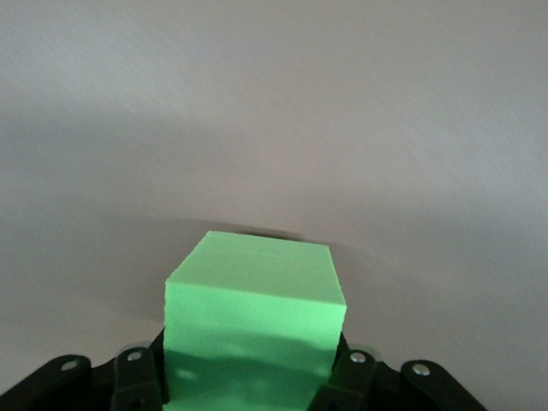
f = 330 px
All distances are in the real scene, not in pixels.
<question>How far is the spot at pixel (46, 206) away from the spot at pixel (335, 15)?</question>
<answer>18.9 centimetres.</answer>
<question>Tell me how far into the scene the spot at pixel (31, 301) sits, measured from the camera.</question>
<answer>20.0 centimetres.</answer>
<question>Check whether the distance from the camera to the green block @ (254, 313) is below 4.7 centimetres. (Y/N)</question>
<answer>N.</answer>
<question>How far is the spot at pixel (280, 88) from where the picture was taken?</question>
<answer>17.3 centimetres.</answer>
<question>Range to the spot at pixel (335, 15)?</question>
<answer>16.6 centimetres.</answer>
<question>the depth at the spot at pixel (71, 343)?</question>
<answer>20.4 centimetres.</answer>
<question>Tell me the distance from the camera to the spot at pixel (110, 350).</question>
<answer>20.3 centimetres.</answer>
